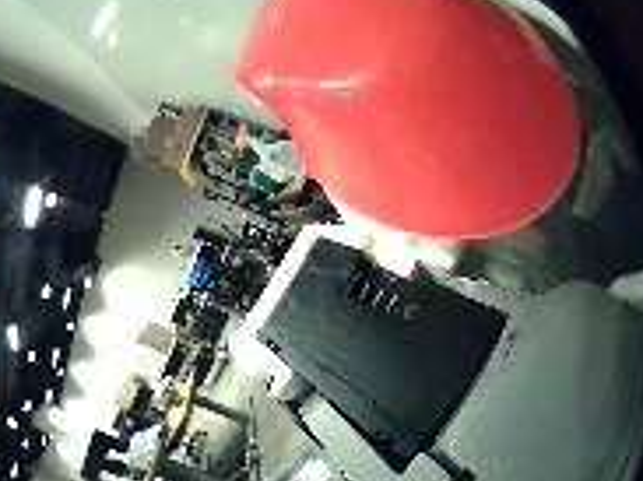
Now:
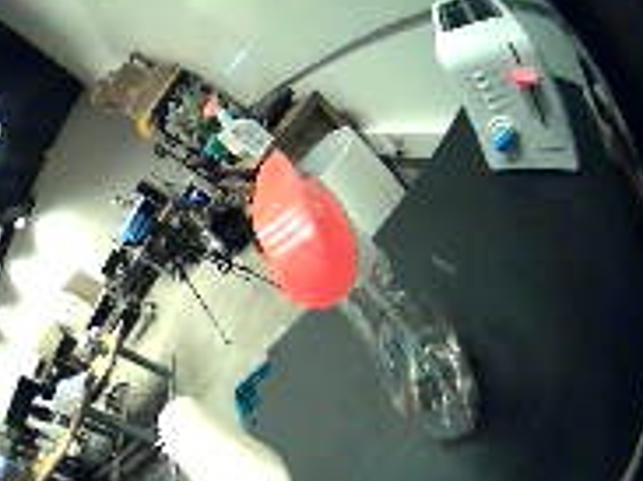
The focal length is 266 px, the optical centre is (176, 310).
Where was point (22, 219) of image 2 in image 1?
[90, 278]
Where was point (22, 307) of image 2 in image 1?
[98, 361]
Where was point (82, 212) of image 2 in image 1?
[146, 266]
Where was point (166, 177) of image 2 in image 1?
[223, 219]
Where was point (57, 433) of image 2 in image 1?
out of view
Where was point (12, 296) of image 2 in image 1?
[87, 351]
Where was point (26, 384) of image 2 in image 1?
[99, 437]
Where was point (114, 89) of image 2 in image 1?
[150, 143]
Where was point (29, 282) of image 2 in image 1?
[103, 337]
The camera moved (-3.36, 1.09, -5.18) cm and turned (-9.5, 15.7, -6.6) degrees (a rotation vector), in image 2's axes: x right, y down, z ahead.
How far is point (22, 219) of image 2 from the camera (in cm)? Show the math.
Same point in image 1: (90, 278)
Lens distortion: too large to triangulate
Estimated depth ≈ 563.4 cm
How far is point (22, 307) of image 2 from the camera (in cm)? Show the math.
Same point in image 1: (98, 361)
Lens distortion: too large to triangulate
Estimated depth ≈ 621.7 cm
